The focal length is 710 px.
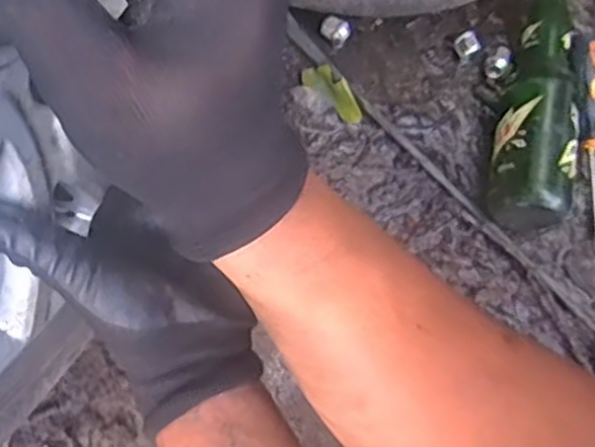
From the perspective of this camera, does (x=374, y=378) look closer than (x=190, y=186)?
No

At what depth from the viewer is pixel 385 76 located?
2.343 feet

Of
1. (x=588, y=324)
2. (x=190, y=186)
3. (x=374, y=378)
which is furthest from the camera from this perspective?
(x=588, y=324)

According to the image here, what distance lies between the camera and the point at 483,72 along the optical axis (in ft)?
2.366

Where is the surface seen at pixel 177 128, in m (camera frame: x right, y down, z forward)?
(-0.036, -0.028, 0.208)

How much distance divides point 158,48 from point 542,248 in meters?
0.543

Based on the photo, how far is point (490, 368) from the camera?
288 millimetres

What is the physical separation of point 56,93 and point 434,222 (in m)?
0.499

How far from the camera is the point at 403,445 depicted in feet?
0.930

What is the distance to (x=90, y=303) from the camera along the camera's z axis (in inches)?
12.06

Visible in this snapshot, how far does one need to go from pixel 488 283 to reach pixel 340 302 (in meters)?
0.421

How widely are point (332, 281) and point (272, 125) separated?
62 millimetres

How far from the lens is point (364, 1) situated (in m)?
0.679

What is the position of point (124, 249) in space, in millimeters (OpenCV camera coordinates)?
(-79, 12, 315)

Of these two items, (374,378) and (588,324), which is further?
(588,324)

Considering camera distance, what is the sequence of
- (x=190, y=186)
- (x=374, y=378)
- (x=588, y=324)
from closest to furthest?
(x=190, y=186)
(x=374, y=378)
(x=588, y=324)

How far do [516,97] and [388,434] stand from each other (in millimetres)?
471

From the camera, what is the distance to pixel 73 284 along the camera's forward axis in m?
0.304

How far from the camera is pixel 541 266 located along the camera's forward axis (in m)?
0.669

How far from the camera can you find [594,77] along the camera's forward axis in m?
0.710

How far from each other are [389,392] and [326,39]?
49.6cm

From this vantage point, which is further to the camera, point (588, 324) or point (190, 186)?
point (588, 324)

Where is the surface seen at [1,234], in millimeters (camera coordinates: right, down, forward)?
(-127, 4, 287)
